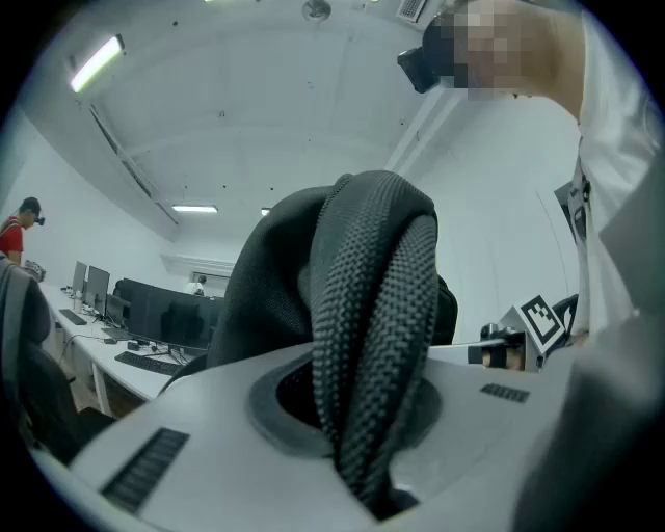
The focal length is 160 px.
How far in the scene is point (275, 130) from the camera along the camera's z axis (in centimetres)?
165.8

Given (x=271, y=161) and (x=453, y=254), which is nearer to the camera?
(x=453, y=254)

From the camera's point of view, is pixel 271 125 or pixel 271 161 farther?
pixel 271 161

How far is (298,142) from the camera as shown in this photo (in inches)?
73.69

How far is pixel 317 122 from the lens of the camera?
1576mm

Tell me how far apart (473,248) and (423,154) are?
4.460ft

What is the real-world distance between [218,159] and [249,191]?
89.7cm

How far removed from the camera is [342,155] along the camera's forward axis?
207.0 centimetres

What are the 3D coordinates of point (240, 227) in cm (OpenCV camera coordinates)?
(-252.2, -101.4, 379.3)

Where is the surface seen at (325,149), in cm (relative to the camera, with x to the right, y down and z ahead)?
(-12.6, -168.0, 197.3)

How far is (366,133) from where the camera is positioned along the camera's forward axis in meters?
1.698

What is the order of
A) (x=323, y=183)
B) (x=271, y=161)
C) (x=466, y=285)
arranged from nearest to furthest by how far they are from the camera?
(x=466, y=285) → (x=271, y=161) → (x=323, y=183)

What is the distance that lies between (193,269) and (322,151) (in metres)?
4.171

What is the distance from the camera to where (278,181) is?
8.549 ft

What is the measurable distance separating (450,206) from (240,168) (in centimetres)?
311.3

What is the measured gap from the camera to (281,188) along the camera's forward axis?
2788mm

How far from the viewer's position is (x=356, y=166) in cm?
226.2

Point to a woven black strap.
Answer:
[374, 334]
